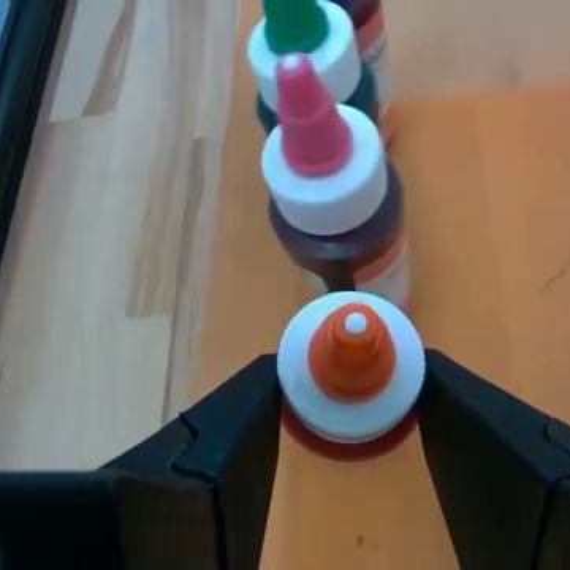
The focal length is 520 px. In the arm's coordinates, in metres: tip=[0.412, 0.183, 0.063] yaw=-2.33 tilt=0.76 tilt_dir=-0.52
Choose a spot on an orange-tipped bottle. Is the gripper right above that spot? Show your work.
Orange-tipped bottle: pixel (349, 368)
Going straight down, the gripper lands at: (353, 379)
Gap right in the image ≈ 0.003 m
Gap up in the image ≈ -0.004 m
Image right, in the arm's axes = (cos(yaw), sin(yaw)) = (cos(-2.33), sin(-2.33)) = (-0.688, -0.725)
Image up, in the arm's axes = (-sin(yaw), cos(yaw)) = (0.725, -0.688)
Move = gap right · image right + gap up · image up = 0.003 · (-0.688, -0.725) + (-0.004) · (0.725, -0.688) = (-0.005, 0.001) m
New position = tip + move = (0.412, 0.183) + (-0.005, 0.001) = (0.407, 0.184) m
Length of the move = √((-0.005)² + 0.001²) = 0.005 m
Lined up (within 0.02 m)? 0.005 < 0.02, so yes
